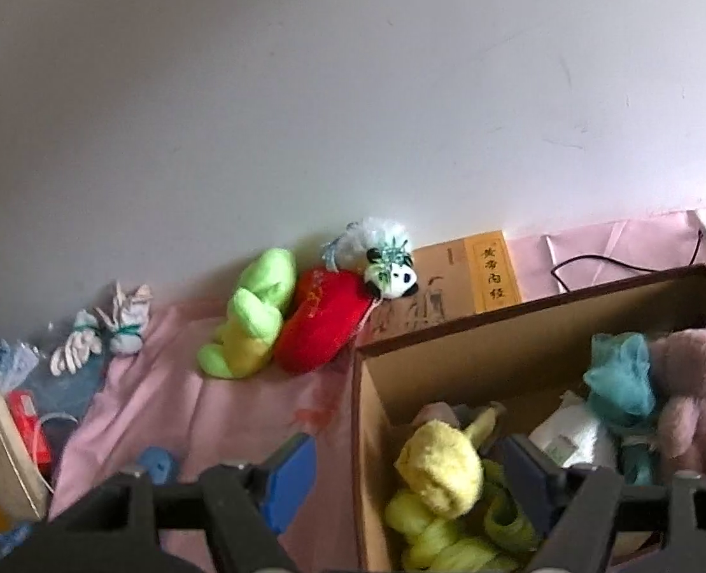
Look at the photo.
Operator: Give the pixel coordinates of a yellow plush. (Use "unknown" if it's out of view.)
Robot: (442, 469)
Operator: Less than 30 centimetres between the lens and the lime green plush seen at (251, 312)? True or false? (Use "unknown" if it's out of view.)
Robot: false
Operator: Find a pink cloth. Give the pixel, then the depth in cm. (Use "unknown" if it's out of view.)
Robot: (246, 388), 57.4 centimetres
